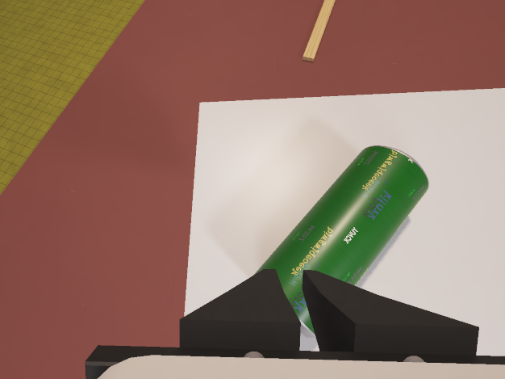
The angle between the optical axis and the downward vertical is 20°.
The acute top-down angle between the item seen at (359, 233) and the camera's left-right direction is 47°.
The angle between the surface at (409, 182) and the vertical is 66°.
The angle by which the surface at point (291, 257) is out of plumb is 55°.
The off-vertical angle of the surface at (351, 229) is 88°.
